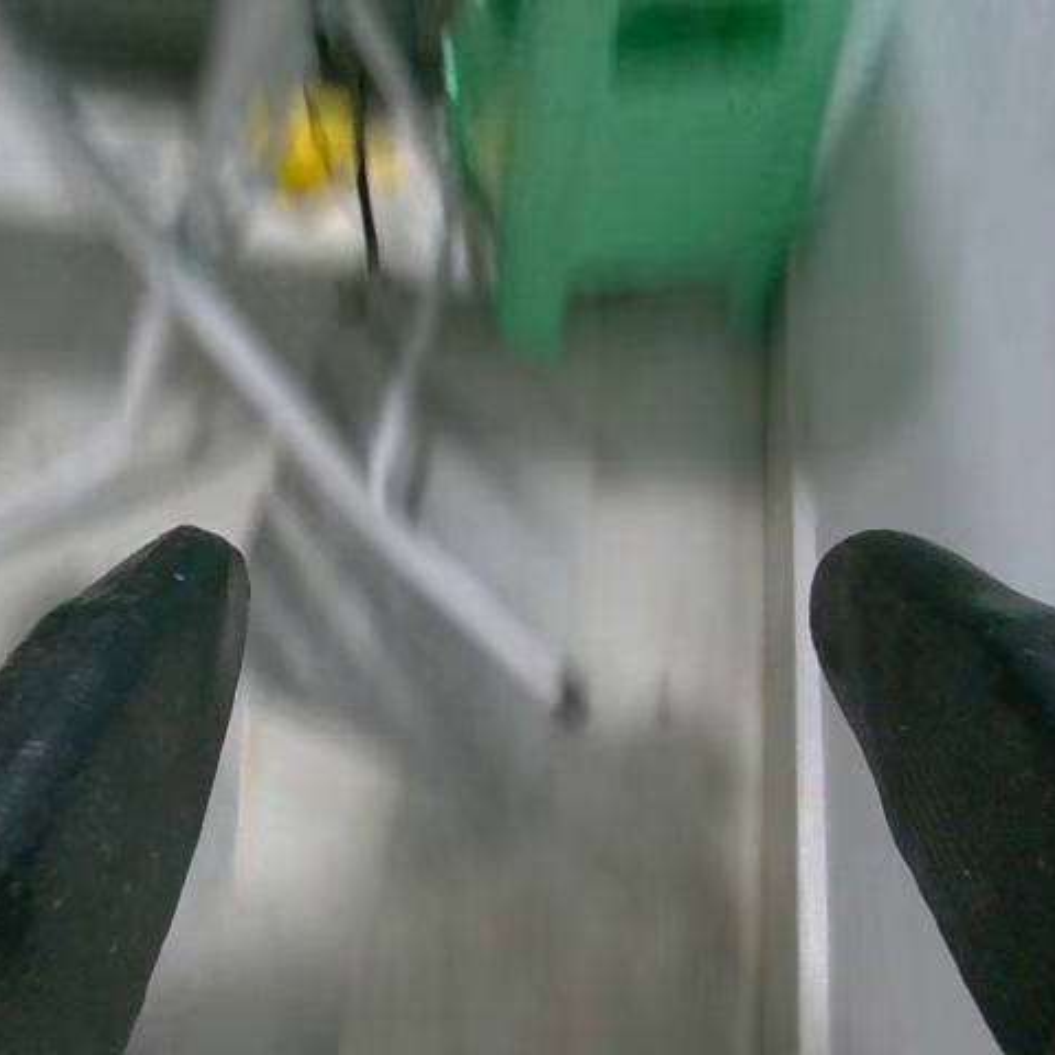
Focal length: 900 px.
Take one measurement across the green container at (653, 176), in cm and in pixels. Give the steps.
Real size: about 37.0 cm
Endpoints: (464, 176), (816, 176)
Apparent size = 816 - 464 = 352 px
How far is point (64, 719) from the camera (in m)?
0.063
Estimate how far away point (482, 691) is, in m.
0.782
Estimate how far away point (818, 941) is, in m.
0.614
